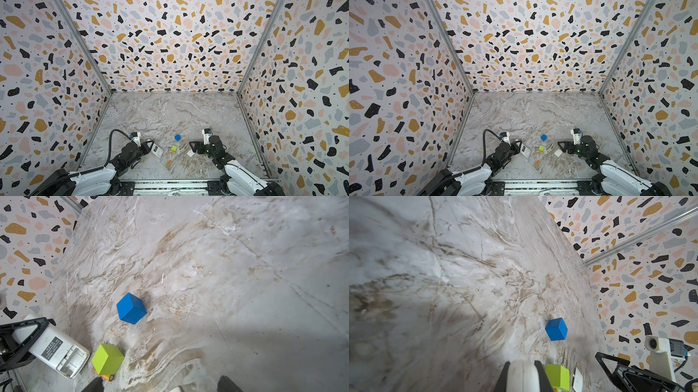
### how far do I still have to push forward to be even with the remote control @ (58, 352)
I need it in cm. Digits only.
12.3

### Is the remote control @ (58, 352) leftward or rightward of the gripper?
left

